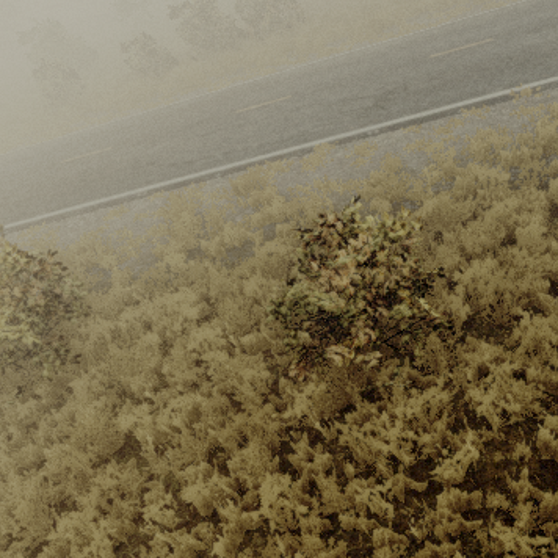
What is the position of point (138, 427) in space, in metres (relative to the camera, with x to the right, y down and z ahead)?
(-1.73, 1.84, 6.41)

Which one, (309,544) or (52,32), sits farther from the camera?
(52,32)

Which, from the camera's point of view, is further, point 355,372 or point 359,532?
point 355,372

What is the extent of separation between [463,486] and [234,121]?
12001 millimetres

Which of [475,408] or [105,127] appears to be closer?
[475,408]

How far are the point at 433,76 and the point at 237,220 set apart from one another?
266 inches

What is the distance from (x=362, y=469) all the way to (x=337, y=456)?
35 cm

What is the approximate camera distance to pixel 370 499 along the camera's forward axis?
15.7ft

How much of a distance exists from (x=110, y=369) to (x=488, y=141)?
7.61 metres

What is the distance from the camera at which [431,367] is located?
595cm

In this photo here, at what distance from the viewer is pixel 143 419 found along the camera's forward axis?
6.69 metres

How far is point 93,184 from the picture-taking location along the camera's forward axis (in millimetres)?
13883

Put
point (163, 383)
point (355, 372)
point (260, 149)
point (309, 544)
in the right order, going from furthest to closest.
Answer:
point (260, 149) → point (163, 383) → point (355, 372) → point (309, 544)

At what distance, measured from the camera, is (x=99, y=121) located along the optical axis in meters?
19.8

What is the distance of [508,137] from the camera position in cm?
901

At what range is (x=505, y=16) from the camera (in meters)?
15.0

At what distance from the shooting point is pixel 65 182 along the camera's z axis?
48.0ft

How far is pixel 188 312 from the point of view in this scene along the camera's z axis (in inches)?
305

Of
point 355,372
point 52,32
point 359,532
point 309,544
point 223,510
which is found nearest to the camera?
point 309,544

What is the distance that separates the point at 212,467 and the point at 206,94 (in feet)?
50.1

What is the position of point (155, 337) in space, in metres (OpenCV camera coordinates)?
(-1.80, 0.86, 7.56)
